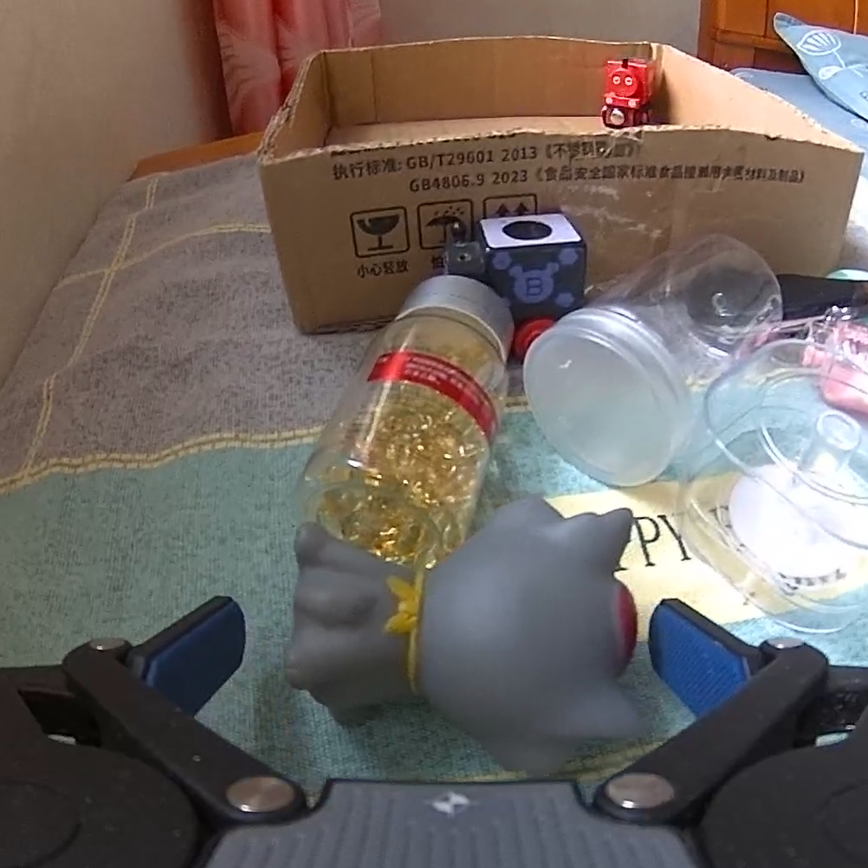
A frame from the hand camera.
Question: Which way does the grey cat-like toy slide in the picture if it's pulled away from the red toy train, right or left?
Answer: Left

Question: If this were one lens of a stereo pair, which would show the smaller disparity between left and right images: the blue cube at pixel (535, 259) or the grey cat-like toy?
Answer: The blue cube

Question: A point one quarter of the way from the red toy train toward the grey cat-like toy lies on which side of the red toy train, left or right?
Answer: Left

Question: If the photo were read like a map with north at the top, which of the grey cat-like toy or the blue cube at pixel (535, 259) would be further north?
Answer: The blue cube

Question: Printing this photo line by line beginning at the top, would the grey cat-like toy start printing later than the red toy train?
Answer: Yes

